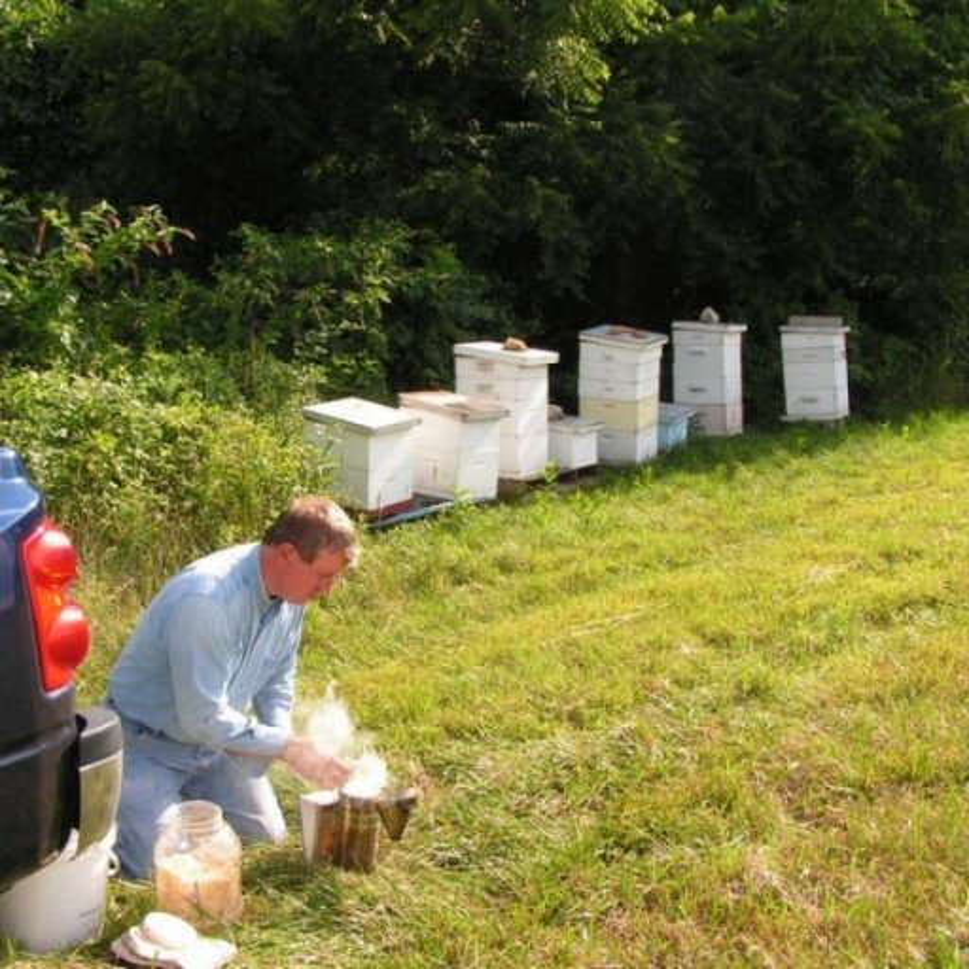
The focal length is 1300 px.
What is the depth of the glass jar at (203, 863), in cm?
291.2
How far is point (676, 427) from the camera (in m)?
8.961
